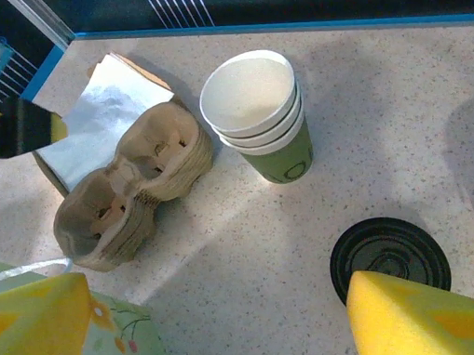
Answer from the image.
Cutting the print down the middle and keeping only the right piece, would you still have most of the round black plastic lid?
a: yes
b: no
a
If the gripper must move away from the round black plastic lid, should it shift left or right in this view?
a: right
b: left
b
